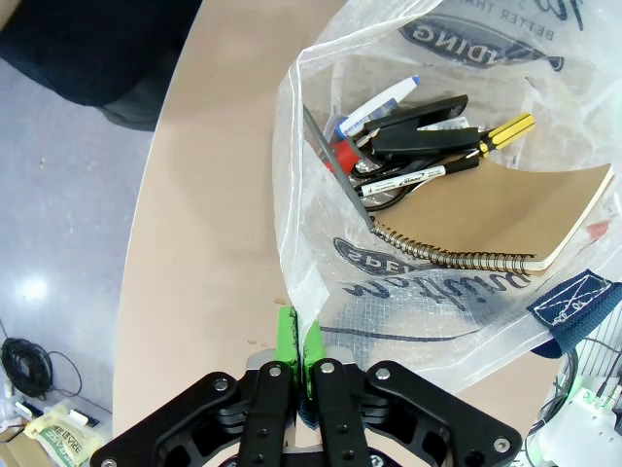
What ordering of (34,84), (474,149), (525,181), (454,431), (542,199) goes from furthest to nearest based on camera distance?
(34,84), (474,149), (525,181), (542,199), (454,431)

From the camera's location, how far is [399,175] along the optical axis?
33.9 centimetres

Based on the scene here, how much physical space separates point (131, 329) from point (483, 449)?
0.425 metres

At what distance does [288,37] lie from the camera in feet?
1.175

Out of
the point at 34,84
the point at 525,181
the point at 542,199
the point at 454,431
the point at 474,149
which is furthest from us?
the point at 34,84

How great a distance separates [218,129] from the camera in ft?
1.211

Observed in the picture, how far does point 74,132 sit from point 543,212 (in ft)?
5.403

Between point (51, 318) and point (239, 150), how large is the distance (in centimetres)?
158.0

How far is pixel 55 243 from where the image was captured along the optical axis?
4.256 ft

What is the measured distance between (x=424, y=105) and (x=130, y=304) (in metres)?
0.405

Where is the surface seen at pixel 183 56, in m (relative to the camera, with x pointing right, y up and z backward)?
(-0.150, 0.214, -0.360)

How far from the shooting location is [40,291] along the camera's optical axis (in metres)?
1.320

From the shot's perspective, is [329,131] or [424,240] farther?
[329,131]

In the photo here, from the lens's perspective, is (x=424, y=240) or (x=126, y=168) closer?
(x=424, y=240)

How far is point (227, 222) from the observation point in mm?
379

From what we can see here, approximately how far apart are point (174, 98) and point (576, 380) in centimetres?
86.3

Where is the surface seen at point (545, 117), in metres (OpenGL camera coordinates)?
(0.253, 0.130, -0.304)

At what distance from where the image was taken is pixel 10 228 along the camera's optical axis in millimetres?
1295

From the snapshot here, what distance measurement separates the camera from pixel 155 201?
1.237ft

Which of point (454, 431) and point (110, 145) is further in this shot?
point (110, 145)

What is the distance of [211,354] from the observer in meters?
0.393

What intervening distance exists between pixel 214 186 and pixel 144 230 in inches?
3.95

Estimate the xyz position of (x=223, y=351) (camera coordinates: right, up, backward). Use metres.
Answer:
(-0.103, -0.133, -0.393)
